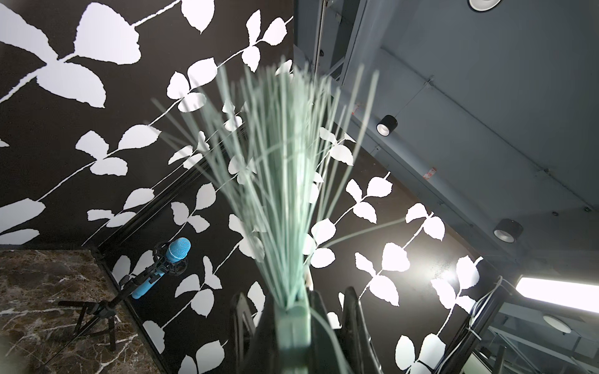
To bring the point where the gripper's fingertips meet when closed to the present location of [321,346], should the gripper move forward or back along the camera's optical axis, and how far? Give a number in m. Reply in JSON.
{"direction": "back", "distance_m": 0.032}

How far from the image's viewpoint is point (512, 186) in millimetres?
1959

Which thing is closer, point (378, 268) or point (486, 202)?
point (378, 268)

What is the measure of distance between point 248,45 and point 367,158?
57.9cm

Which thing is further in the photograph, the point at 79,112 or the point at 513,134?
the point at 513,134

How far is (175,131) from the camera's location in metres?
0.644

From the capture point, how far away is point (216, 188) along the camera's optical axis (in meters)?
0.824

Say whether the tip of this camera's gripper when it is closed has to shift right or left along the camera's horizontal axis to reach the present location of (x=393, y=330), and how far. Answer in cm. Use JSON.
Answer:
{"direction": "right", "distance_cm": 31.5}

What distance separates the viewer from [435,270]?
720 millimetres

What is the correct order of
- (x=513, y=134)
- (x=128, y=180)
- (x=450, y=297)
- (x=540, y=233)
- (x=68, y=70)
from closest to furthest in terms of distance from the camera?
(x=68, y=70) < (x=128, y=180) < (x=450, y=297) < (x=513, y=134) < (x=540, y=233)

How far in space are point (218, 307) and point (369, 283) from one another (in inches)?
20.27

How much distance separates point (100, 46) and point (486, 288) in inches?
46.83

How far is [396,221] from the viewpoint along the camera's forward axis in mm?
778

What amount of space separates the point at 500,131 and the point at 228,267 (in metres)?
2.398

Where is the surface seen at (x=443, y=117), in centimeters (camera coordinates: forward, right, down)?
(211.3, 150.6, -60.5)

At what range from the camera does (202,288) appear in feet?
2.369

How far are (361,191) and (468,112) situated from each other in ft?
6.056

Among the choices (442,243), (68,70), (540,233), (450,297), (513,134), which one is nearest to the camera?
(68,70)

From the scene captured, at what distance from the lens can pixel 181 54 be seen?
0.498m

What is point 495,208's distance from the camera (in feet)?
7.156

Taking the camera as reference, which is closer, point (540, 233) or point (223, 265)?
point (223, 265)

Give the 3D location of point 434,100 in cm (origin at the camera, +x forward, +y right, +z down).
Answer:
(209.8, 140.5, -75.8)

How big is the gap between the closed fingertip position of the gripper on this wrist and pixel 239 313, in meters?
0.074

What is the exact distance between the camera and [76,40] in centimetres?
35.5

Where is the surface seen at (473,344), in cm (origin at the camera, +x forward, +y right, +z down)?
(64.3, 55.0, 46.9)

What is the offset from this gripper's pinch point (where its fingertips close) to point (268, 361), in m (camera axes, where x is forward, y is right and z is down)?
(-0.037, -0.007, -0.003)

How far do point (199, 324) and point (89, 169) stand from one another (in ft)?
1.764
